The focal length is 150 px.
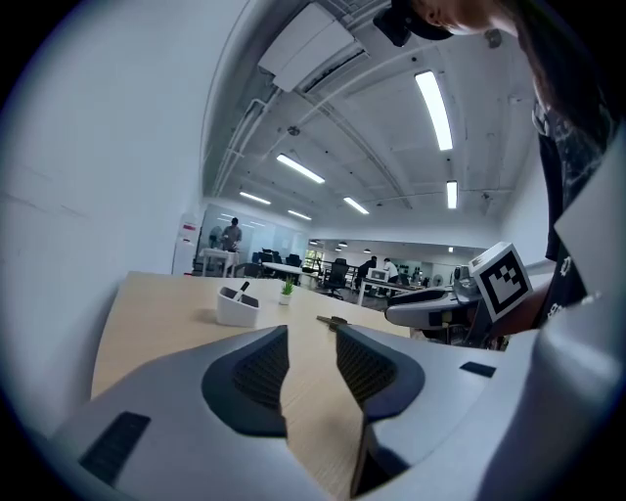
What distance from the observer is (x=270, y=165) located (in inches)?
163.15

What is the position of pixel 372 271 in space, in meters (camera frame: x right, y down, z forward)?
(1.394, 0.468, 3.274)

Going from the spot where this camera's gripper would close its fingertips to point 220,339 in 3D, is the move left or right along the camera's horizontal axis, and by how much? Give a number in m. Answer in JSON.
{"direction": "left", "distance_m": 0.221}

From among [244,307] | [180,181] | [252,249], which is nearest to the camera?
[244,307]

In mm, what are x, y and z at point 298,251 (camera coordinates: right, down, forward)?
(-489, 21, 5441)

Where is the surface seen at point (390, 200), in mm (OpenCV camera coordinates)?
(2707, -1769, 4596)

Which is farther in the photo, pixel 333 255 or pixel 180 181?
pixel 333 255

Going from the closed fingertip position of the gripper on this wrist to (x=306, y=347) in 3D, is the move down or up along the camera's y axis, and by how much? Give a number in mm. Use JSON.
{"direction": "down", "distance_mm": 191}

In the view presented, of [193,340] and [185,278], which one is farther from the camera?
[185,278]

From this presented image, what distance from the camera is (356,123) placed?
213.7 cm

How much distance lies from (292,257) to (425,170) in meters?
4.390

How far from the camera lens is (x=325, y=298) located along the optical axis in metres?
0.887

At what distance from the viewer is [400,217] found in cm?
480.3

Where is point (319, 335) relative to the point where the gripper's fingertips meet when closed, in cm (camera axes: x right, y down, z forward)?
(1.4, 20.3, 30.7)

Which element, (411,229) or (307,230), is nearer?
(411,229)

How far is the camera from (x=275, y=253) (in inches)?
178.24

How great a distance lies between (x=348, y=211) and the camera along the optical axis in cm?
568.5

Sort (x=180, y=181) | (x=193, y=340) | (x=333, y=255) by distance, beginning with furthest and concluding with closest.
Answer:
(x=333, y=255), (x=180, y=181), (x=193, y=340)

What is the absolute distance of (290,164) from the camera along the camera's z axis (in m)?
2.854

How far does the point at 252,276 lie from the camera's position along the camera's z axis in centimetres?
275.3

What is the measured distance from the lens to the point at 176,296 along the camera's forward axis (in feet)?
1.319

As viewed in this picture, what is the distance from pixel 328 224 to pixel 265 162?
3229 mm

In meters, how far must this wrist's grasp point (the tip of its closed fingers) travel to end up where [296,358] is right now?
0.261

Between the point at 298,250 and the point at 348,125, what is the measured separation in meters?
4.150

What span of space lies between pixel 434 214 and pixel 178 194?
6482mm

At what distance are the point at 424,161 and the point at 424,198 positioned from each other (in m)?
1.690

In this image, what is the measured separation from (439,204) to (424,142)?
8.888ft
